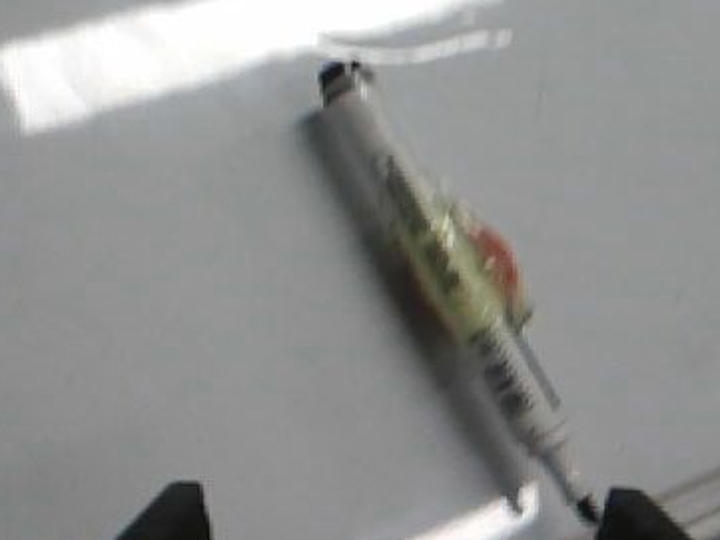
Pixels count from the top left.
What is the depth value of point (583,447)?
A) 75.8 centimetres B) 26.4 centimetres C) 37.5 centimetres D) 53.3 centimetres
B
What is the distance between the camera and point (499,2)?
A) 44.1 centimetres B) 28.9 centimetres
B
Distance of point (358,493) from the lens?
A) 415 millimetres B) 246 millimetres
B
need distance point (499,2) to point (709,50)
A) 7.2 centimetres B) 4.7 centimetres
A
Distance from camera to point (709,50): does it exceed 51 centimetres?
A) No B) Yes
A
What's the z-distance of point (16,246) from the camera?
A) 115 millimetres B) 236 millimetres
B
